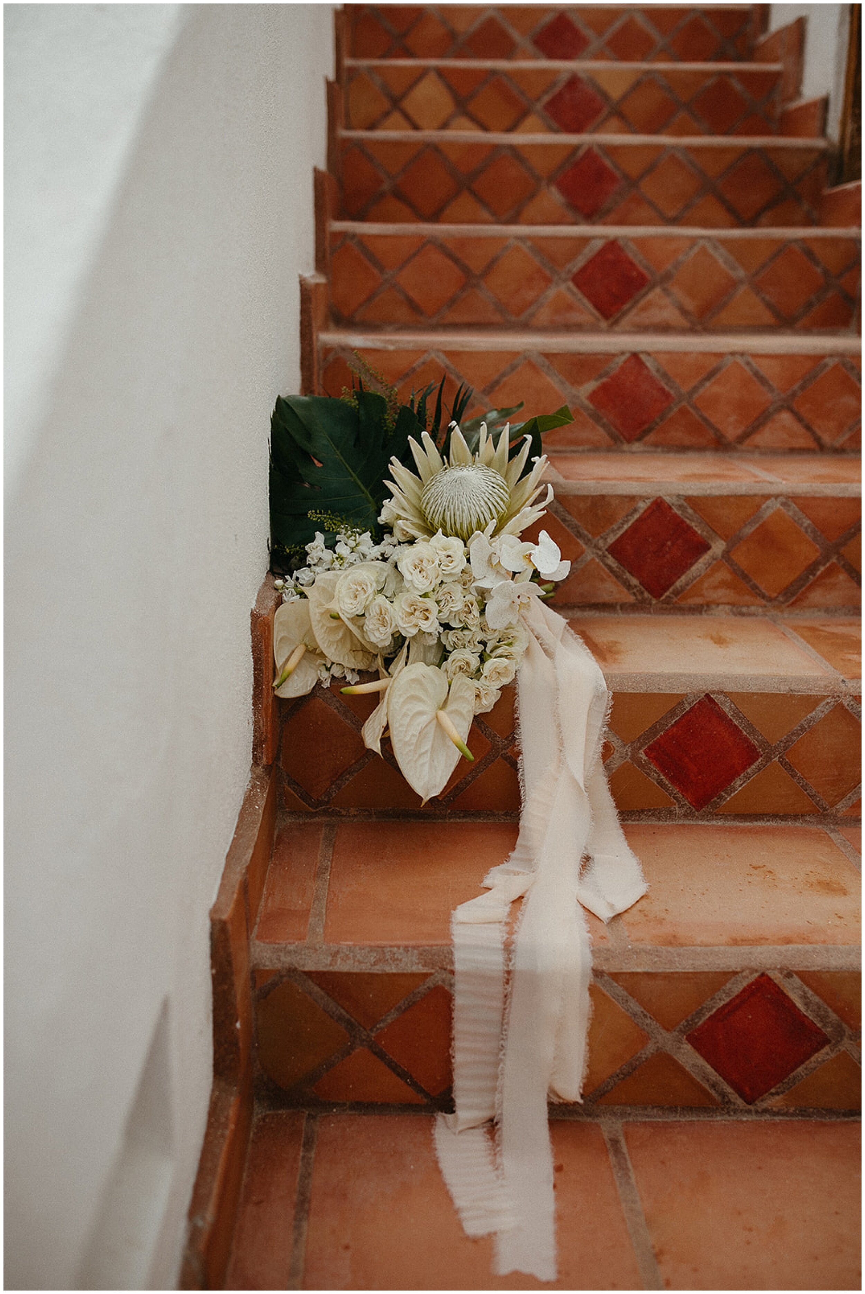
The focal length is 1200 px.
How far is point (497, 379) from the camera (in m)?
2.074
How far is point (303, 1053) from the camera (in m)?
1.415
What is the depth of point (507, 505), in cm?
160.0
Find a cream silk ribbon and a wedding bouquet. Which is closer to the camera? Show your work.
Cream silk ribbon: pixel (539, 960), depth ≈ 138.4 cm
Wedding bouquet: pixel (407, 563), depth ≈ 152.4 cm
Depths: 138.4 < 152.4
Closer: cream silk ribbon
